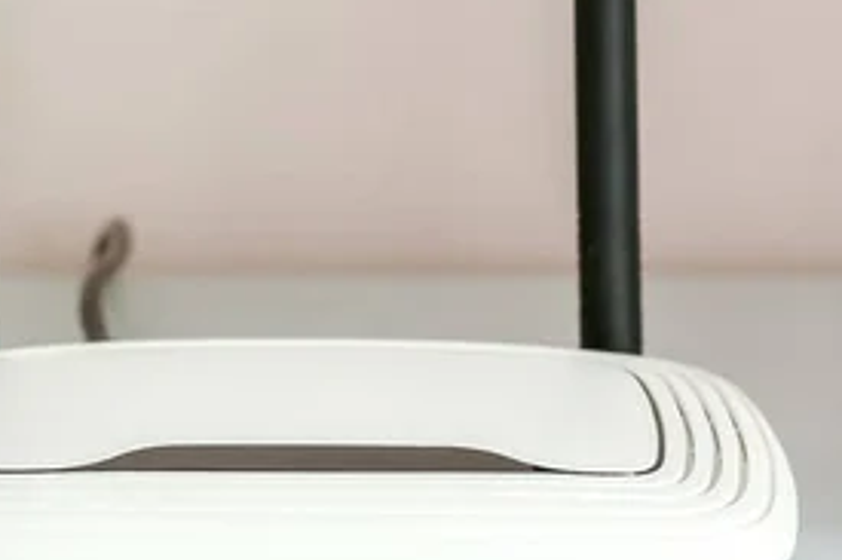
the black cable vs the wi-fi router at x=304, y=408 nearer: the wi-fi router
